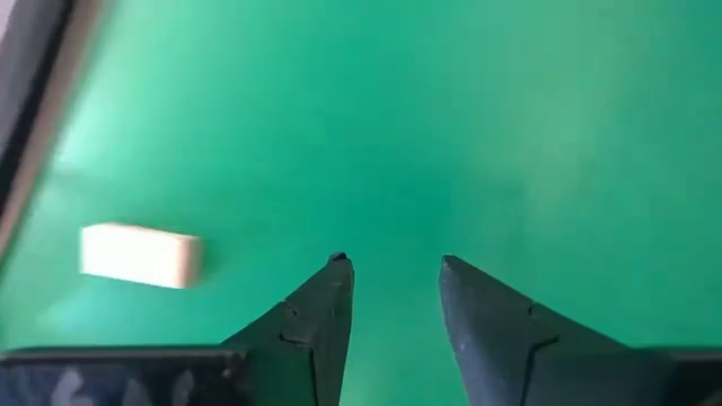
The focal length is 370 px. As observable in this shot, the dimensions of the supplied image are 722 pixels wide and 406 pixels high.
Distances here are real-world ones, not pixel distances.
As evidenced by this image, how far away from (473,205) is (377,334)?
0.327 ft

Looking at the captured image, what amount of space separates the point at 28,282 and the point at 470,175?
0.327 metres

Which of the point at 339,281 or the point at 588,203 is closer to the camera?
the point at 339,281

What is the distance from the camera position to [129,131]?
243 millimetres

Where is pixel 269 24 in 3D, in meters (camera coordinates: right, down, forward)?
(-0.057, -0.110, 0.219)

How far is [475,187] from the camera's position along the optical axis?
0.687 ft

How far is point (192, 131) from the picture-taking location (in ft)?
0.771

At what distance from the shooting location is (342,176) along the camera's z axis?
0.222 meters

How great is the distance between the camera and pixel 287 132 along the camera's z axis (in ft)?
0.737

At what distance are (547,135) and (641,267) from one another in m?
0.089

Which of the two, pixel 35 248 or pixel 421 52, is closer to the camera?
pixel 421 52

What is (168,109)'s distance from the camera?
23.6 cm

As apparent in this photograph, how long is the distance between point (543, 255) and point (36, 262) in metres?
0.350

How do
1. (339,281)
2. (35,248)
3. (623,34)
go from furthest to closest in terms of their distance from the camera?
1. (35,248)
2. (623,34)
3. (339,281)

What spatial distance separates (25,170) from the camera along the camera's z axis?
0.821ft

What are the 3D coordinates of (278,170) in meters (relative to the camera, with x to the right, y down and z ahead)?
(-0.054, -0.022, 0.228)

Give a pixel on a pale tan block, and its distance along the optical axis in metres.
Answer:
(142,254), 0.234 metres

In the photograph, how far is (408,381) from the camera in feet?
0.756
